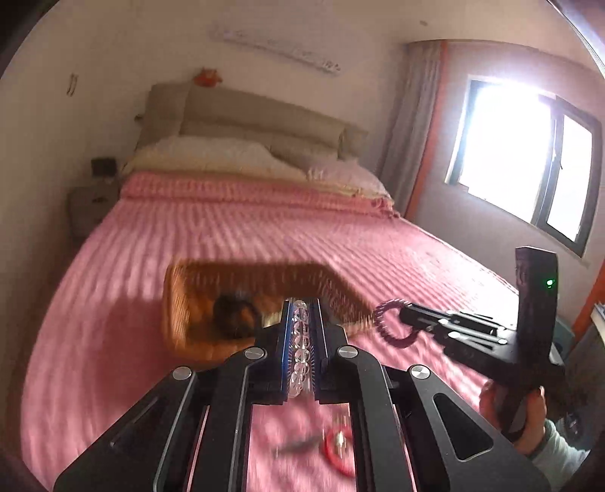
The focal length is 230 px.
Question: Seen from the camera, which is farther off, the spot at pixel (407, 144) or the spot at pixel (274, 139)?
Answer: The spot at pixel (407, 144)

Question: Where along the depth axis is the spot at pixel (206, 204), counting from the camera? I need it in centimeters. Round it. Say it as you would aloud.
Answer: Seventy-eight centimetres

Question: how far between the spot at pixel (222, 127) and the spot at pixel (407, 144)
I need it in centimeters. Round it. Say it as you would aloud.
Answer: One hundred seventy-three centimetres

